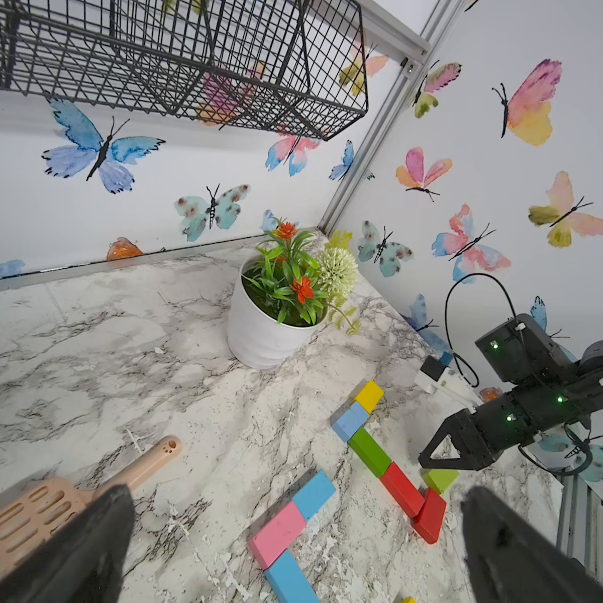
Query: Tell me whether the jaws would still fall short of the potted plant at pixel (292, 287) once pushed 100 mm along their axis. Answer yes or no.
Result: Yes.
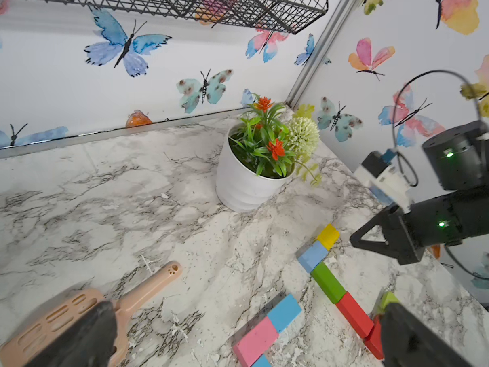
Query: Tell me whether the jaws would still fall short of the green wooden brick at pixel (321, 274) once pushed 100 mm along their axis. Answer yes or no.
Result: Yes.
